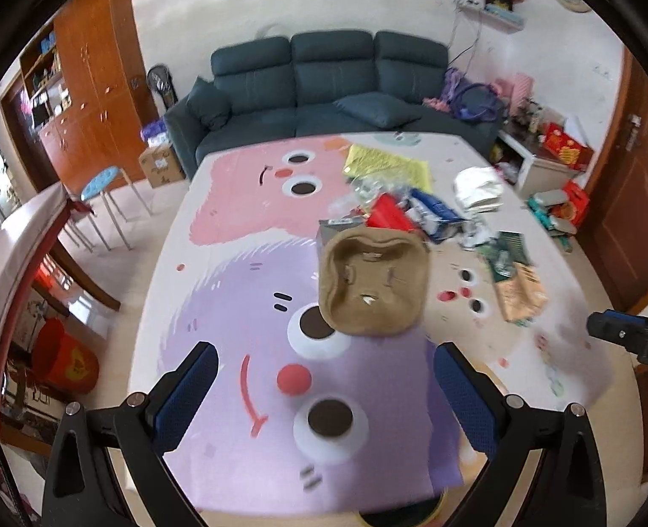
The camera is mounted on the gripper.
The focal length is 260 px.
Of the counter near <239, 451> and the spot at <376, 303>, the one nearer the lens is the counter near <239, 451>.
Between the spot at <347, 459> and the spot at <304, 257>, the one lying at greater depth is the spot at <304, 257>.
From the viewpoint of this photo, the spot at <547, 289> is 10.5 inches away.
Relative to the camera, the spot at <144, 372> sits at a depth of 9.0 inches.
